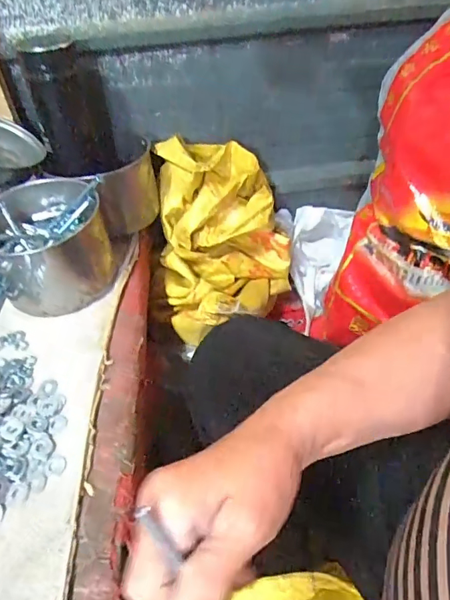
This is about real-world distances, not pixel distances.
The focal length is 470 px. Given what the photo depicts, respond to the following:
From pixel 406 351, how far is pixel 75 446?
0.276 meters

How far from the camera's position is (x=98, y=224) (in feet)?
1.644

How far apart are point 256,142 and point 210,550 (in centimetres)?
56.1

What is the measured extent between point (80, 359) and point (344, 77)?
0.499 m

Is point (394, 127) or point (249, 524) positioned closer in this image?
point (249, 524)

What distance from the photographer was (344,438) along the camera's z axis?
31.2 centimetres

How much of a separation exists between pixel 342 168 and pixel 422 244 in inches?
10.80

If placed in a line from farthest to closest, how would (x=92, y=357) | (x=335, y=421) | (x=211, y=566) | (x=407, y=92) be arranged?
(x=407, y=92), (x=92, y=357), (x=335, y=421), (x=211, y=566)

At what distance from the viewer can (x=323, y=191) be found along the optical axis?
74.1 cm

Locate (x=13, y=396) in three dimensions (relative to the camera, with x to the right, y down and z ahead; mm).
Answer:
(-194, 88, 427)

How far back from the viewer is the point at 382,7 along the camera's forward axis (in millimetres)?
548

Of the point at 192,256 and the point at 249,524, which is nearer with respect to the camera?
the point at 249,524

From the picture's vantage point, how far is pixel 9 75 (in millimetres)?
544

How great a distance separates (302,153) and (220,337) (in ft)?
1.052

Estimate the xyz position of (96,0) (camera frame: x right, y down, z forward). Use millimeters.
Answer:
(-142, -331, 507)

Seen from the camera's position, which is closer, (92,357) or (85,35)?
(92,357)

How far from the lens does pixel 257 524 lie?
0.237 m

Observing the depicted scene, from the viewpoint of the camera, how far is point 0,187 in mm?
518

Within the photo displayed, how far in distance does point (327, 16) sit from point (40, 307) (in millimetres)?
488

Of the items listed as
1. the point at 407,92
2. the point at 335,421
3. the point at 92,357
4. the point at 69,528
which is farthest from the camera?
the point at 407,92

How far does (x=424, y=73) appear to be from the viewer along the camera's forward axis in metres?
0.505

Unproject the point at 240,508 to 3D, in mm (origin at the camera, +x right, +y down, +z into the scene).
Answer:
(8, 106, 239)

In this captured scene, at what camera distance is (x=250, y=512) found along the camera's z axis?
0.239m
